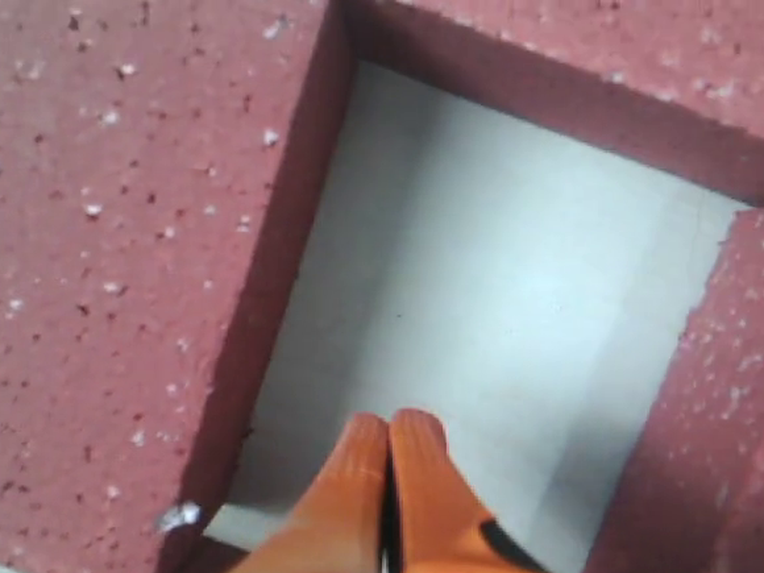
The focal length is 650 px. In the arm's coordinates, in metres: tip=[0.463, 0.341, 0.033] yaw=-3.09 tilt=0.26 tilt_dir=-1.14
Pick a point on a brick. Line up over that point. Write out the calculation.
Brick: pixel (714, 473)
Spot straight below the gripper: (406, 393)
Gap right in the picture ≈ 0.061 m
Gap up in the picture ≈ -0.003 m
Picture right, in the arm's axes = (cos(yaw), sin(yaw)) = (cos(-3.09), sin(-3.09)) = (-0.999, -0.052)
Picture up, in the arm's axes = (-sin(yaw), cos(yaw)) = (0.052, -0.999)
Move = gap right · picture right + gap up · picture up = 0.061 · (-0.999, -0.052) + (-0.003) · (0.052, -0.999) = (-0.061, 0.000) m
New position = tip + move = (0.463, 0.341) + (-0.061, 0.000) = (0.402, 0.341) m
Distance to move = √((-0.061)² + 0.000²) = 0.061 m
Lined up to begin with (within 0.02 m)? 0.061 ≥ 0.02, so no
